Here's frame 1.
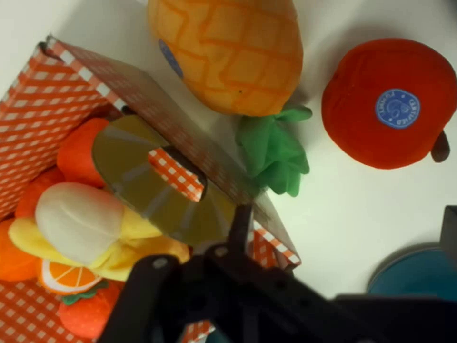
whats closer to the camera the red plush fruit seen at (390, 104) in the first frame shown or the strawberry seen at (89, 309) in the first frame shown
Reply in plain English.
Of the red plush fruit seen at (390, 104) in the first frame shown and the strawberry seen at (89, 309) in the first frame shown, the lower depth value goes to the red plush fruit.
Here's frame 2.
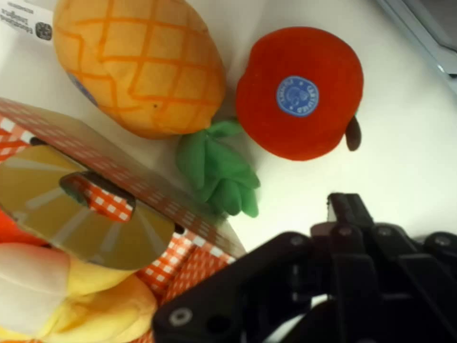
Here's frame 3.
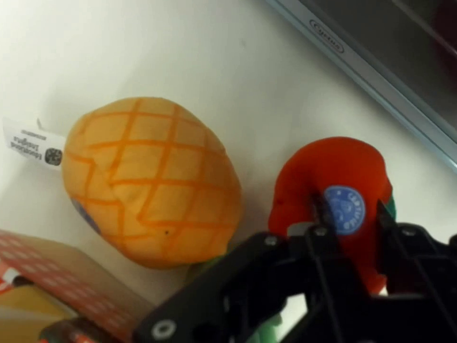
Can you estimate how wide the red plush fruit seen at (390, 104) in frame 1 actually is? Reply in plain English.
The red plush fruit seen at (390, 104) in frame 1 has a width of 70mm.
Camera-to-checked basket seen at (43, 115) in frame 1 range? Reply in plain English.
Looking through the camera, the checked basket seen at (43, 115) in frame 1 is about 210mm away.
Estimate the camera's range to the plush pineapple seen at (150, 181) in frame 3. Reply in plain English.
In camera coordinates, the plush pineapple seen at (150, 181) in frame 3 has a depth of 160mm.
